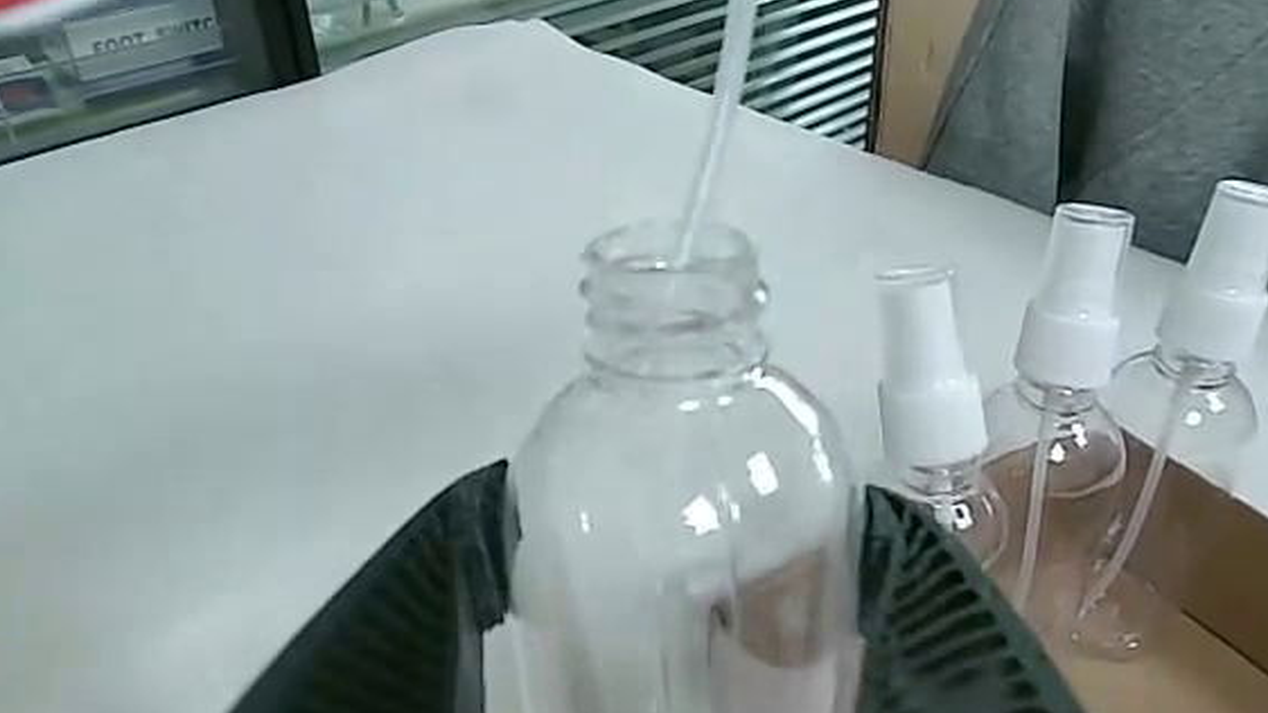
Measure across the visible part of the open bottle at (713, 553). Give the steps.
Physical size ≈ 4.3 cm
Opposite edges: (515, 553), (856, 553)
Apparent size = 856 − 515 = 341 px
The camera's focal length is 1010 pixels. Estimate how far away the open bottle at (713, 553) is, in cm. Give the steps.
Depth = focal length × physical size / apparent size = 1010 × 4.3 / 341 = 12.7 cm
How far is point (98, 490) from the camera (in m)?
0.406
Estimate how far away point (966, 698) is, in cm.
9.2
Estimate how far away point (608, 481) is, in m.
0.122
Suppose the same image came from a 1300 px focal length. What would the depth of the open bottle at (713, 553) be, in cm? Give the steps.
Depth = focal length × physical size / apparent size = 1300 × 4.3 / 341 = 16.4 cm
